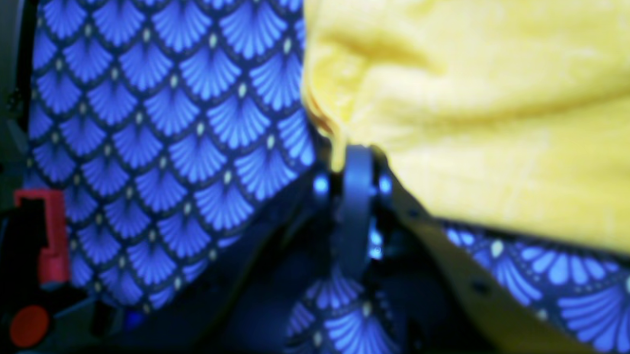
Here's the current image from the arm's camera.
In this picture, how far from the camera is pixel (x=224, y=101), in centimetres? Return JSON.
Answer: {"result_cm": 15.0}
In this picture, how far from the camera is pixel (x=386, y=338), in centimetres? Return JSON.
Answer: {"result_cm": 12.7}
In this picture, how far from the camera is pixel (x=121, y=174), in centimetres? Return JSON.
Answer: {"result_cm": 18.0}
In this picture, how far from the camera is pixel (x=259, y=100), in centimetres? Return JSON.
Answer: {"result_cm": 14.3}
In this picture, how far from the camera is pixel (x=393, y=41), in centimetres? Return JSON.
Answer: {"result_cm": 10.9}
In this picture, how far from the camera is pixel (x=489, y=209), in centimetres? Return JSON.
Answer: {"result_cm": 10.4}
